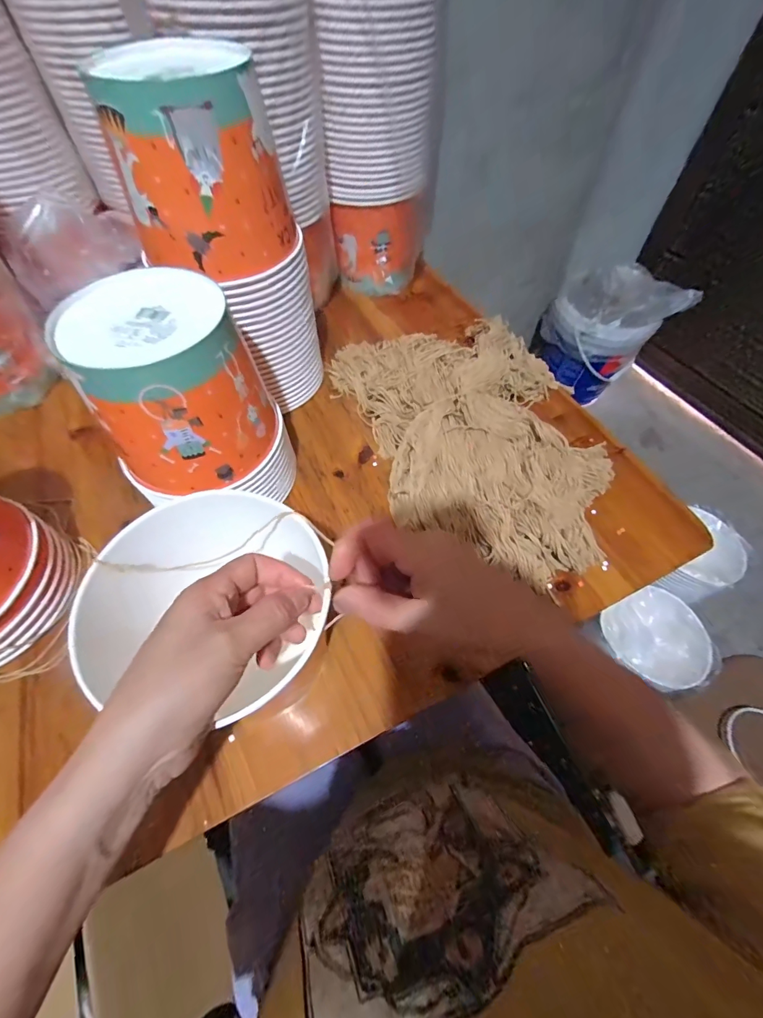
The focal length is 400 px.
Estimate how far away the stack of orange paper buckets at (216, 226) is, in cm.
43.9
